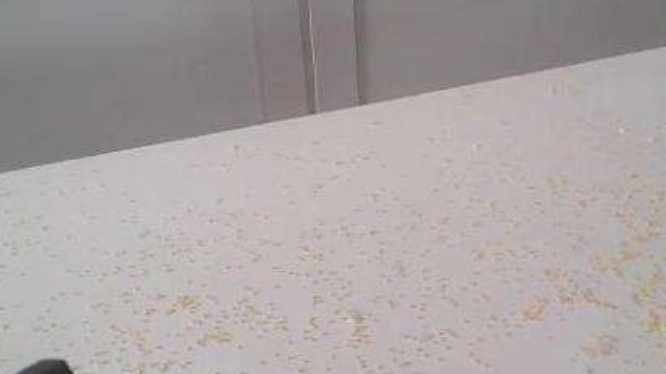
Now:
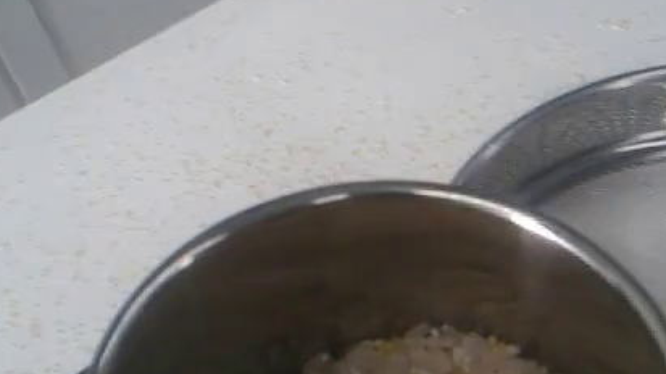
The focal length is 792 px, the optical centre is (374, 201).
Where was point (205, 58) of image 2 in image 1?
[572, 80]
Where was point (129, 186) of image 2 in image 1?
[491, 159]
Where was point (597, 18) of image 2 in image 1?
out of view
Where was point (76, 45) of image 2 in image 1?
[374, 79]
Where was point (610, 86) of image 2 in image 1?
out of view
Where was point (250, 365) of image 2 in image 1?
moved
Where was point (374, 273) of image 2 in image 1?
moved
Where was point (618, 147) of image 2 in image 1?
out of view
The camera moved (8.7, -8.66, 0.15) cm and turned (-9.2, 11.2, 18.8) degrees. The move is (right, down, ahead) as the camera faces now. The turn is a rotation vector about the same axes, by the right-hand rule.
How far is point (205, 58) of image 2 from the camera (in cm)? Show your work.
In image 1: (572, 80)
Lens distortion: small
Without the rotation = (572, 80) rotated by (9.2, -11.2, -18.8) degrees = (350, -82)
Shift in x = 350 − 205 = 145 px
Pixels from centre = 350 − 374 = -24 px
Depth = (focal length × move right − pixels from centre × move ahead) / shift = (792 × 8.7 − (-24) × 0.15) / 145 = (6890.4 − (-3.6)) / 145 = 6894 / 145 = 47.5 cm
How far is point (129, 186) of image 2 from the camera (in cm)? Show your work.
In image 1: (491, 159)
Lens distortion: small
Without the rotation = (491, 159) rotated by (9.2, -11.2, -18.8) degrees = (298, 21)
Shift in x = 298 − 129 = 169 px
Pixels from centre = 298 − 374 = -76 px
Depth = (focal length × move right − pixels from centre × move ahead) / shift = (792 × 8.7 − (-76) × 0.15) / 169 = (6890.4 − (-11.4)) / 169 = 6901.8 / 169 = 40.8 cm
